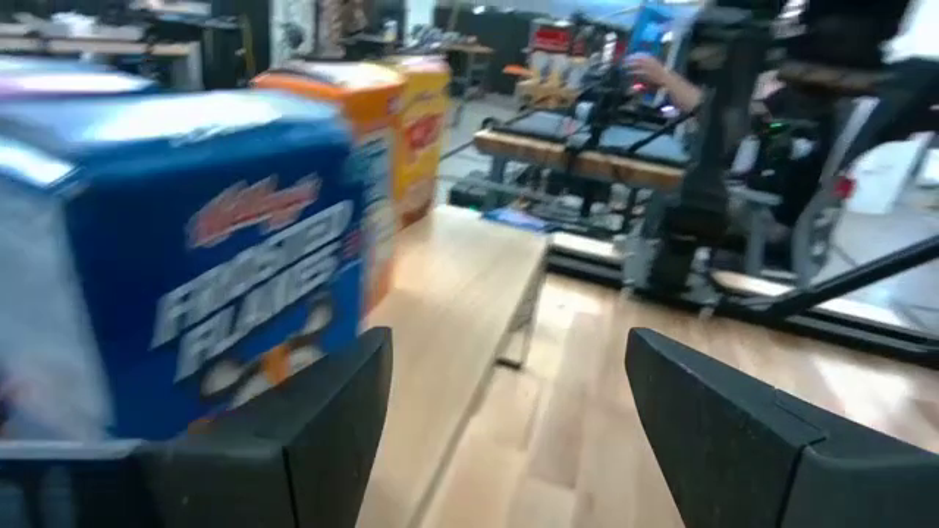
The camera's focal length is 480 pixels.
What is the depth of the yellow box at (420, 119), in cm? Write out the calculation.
Physical size ≈ 12.4 cm
Endpoints: (417, 57), (426, 213)
Size in pixels = √((426 − 417)² + (213 − 57)²) = 156 px
Distance from the camera = focal length × physical size ÷ size in pixels = 480 × 12.4 ÷ 156 = 38.2 cm
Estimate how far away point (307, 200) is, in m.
0.109
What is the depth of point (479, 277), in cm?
32.8
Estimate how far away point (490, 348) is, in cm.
25.5
